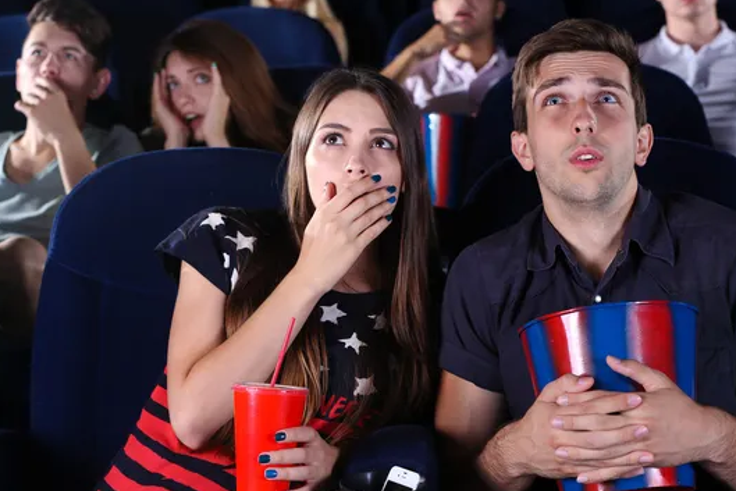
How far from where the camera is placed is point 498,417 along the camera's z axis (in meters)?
1.07

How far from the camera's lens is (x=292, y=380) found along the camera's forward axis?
1.03 metres

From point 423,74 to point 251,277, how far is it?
1.28m

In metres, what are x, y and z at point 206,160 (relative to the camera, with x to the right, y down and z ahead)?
(-0.19, -0.10, 1.22)

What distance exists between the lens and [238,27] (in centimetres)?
238

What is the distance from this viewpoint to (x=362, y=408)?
106 centimetres

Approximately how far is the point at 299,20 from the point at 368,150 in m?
1.35

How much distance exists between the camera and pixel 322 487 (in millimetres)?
928

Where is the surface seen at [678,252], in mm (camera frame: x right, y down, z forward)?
(308, 7, 1024)

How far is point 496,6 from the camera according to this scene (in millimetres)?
2249

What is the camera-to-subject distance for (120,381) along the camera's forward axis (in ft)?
3.73

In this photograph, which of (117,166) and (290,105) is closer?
(117,166)

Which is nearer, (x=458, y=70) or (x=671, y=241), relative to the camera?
(x=671, y=241)

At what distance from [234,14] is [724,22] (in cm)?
109

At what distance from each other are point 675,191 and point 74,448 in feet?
2.37

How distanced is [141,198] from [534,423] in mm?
547

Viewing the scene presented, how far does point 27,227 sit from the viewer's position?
1.74 metres

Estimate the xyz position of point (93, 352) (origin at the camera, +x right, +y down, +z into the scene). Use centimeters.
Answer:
(-30, 12, 113)

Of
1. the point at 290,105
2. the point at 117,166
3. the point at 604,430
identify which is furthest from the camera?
the point at 290,105

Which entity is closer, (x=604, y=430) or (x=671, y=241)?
(x=604, y=430)

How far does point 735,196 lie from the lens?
3.90 ft

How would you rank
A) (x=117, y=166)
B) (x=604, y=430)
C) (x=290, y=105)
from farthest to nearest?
1. (x=290, y=105)
2. (x=117, y=166)
3. (x=604, y=430)

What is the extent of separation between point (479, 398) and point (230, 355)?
0.26 meters
